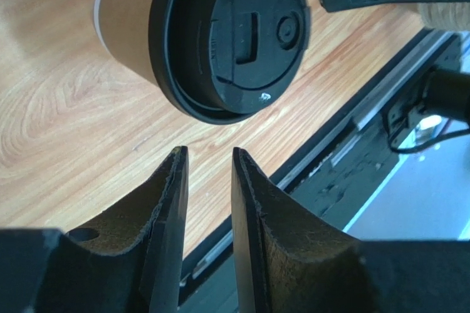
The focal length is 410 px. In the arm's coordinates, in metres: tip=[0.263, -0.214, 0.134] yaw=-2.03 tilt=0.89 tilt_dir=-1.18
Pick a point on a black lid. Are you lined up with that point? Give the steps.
Black lid: pixel (234, 27)
Going straight down, the gripper lands at: (79, 96)
Error right in the image ≈ 0.025 m
Error up in the image ≈ 0.046 m
Image right, in the arm's axes = (cos(yaw), sin(yaw)) = (cos(-2.03), sin(-2.03)) = (-0.443, -0.896)
Image up, in the arm's axes = (-sin(yaw), cos(yaw)) = (0.896, -0.443)
Move = error right × image right + error up × image up = 0.025 × (-0.443, -0.896) + 0.046 × (0.896, -0.443) = (0.030, -0.043) m
Target = tip + move = (0.263, -0.214) + (0.030, -0.043) = (0.293, -0.257) m
Distance to move = √(0.030² + (-0.043)²) = 0.052 m
Lined up (within 0.02 m)? 0.052 ≥ 0.02, so no
